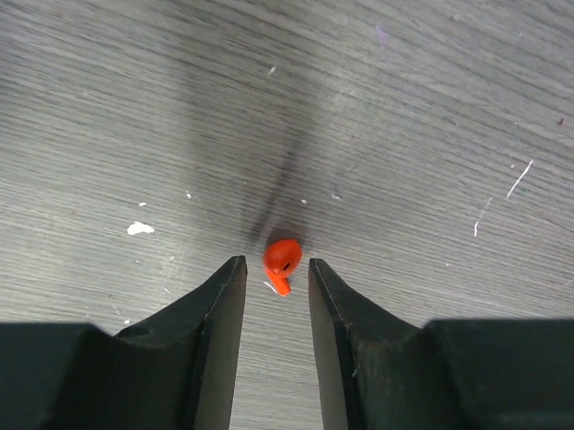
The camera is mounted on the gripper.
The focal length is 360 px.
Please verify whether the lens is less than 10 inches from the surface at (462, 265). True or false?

true

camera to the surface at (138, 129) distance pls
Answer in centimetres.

12.2 centimetres

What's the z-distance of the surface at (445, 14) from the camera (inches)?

4.2 inches

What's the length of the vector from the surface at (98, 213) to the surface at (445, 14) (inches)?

5.4 inches

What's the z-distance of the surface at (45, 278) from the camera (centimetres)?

16.0 centimetres

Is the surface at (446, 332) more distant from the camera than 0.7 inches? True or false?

true

